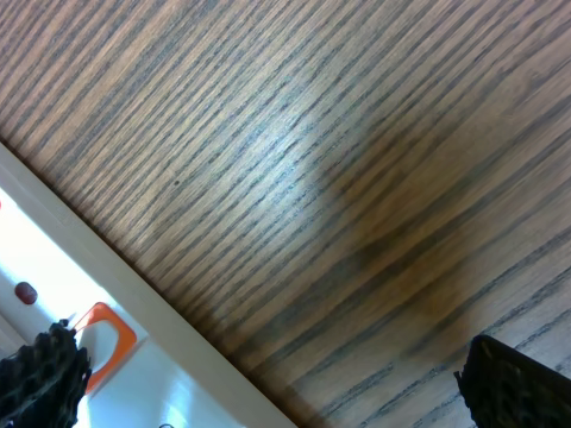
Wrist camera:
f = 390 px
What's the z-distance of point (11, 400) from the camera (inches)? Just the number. 2.6
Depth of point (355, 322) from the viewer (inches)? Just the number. 4.4
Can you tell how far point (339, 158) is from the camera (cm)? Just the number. 10.7
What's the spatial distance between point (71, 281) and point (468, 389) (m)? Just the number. 0.108
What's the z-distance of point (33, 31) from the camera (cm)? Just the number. 11.9
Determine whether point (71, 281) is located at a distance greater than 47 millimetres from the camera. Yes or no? Yes.
